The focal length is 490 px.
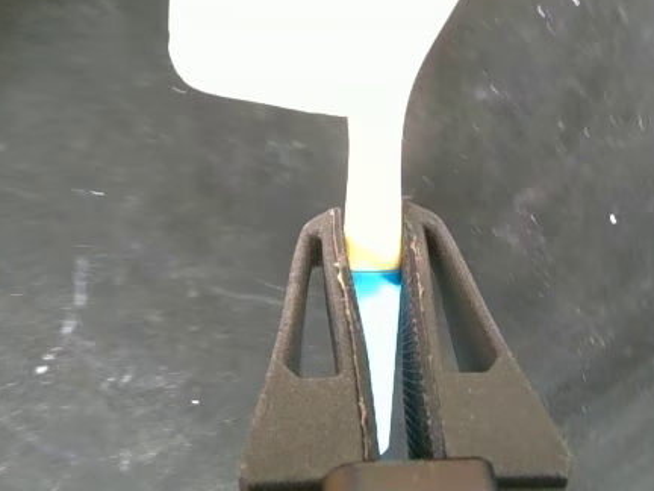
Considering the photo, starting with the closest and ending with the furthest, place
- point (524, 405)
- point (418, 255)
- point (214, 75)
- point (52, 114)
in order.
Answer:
point (524, 405) → point (418, 255) → point (214, 75) → point (52, 114)

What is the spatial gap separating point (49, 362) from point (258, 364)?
0.271 feet

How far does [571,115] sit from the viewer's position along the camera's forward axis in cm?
17.4

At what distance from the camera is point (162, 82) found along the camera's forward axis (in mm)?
158

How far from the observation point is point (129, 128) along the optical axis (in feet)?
0.53

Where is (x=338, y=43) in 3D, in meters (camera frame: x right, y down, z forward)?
(0.003, -0.056, 0.134)

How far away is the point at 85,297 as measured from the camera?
0.18m

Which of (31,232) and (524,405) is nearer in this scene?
(524,405)

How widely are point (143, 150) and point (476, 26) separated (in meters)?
0.12

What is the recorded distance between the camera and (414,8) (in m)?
0.13

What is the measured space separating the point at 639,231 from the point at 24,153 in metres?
0.23

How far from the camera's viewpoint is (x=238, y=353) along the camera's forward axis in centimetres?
20.0

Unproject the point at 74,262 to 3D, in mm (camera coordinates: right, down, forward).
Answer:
(-92, 6, 179)

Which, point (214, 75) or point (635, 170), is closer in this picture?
point (214, 75)

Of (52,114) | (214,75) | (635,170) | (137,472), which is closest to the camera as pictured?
(214,75)

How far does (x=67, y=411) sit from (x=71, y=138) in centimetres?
11.5

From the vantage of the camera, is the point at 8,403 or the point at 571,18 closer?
the point at 571,18

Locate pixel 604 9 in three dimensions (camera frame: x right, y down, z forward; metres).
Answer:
(0.093, -0.079, 0.161)

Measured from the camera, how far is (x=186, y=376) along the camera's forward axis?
0.662ft

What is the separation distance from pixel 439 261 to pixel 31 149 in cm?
14.0

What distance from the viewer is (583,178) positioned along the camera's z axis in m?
0.18

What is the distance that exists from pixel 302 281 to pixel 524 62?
0.12 metres

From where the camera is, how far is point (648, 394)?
0.749ft
